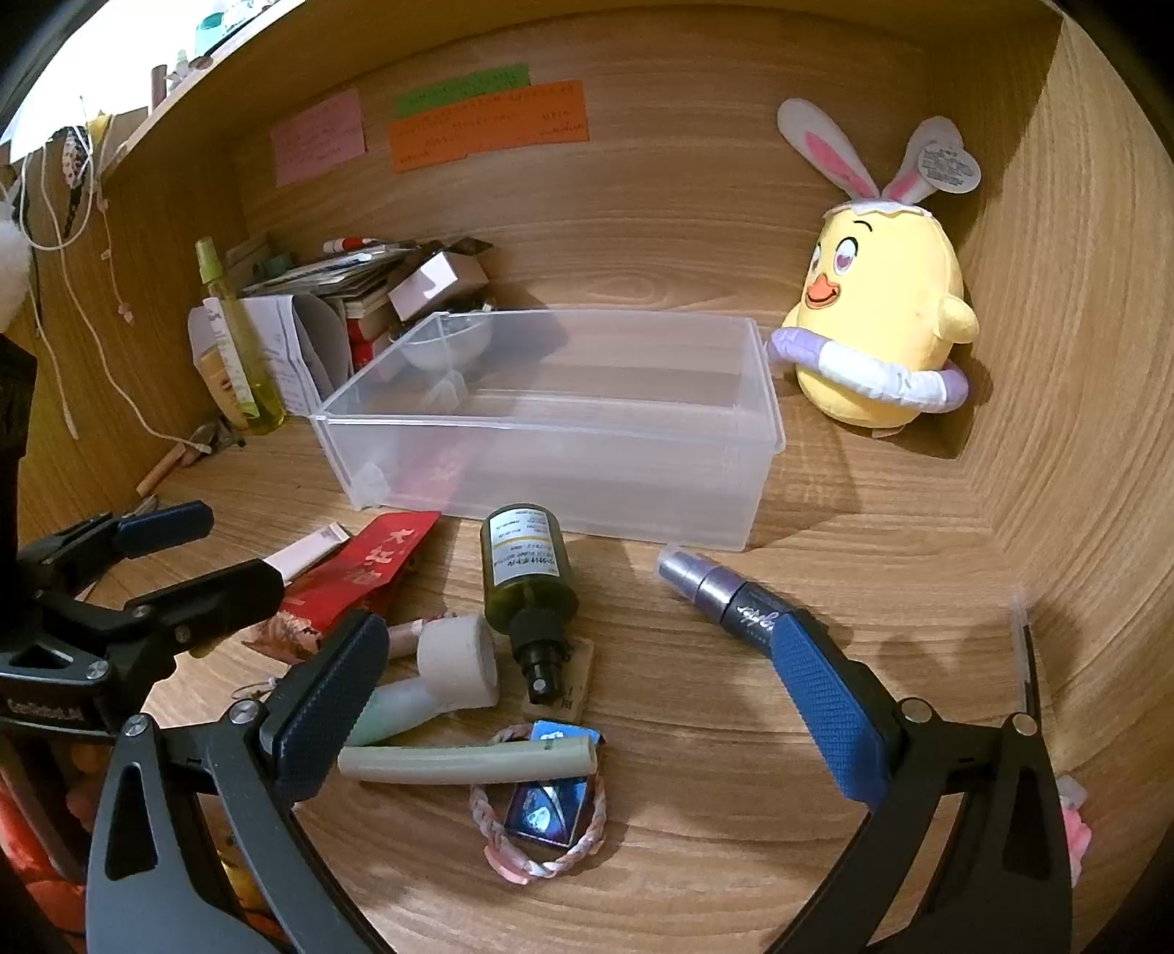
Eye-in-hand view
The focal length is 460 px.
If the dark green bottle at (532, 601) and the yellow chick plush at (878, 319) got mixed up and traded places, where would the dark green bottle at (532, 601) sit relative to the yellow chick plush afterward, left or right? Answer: Right.
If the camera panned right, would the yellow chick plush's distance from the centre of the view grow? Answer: No.
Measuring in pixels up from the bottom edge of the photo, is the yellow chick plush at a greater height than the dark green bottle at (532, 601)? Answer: Yes.
